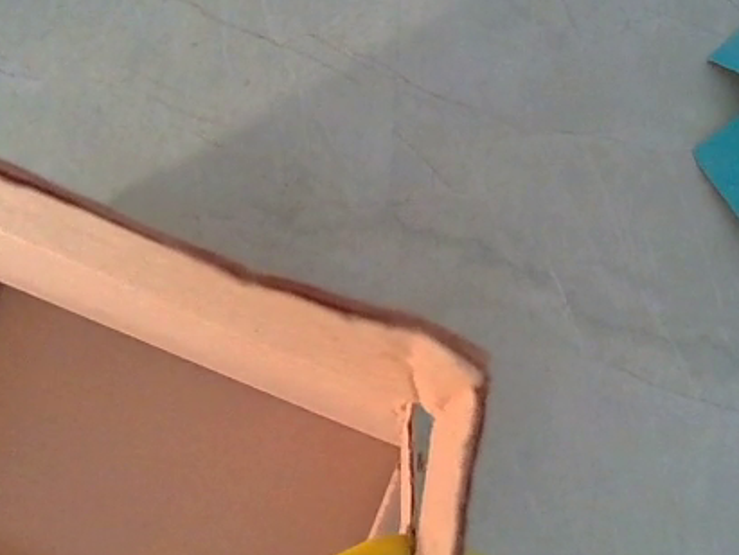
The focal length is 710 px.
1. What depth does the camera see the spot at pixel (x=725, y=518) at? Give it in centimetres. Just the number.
20.4
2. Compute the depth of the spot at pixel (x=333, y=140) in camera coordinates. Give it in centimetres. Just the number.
22.3
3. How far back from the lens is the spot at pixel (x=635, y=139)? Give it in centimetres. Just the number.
21.2
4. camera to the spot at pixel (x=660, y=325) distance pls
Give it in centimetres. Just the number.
20.9
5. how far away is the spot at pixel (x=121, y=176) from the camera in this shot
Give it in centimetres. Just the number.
23.1
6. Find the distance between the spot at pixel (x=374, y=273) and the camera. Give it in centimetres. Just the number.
22.0
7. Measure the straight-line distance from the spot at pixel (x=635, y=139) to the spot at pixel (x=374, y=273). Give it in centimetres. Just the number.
8.9
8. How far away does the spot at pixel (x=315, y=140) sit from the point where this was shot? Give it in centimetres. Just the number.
22.4
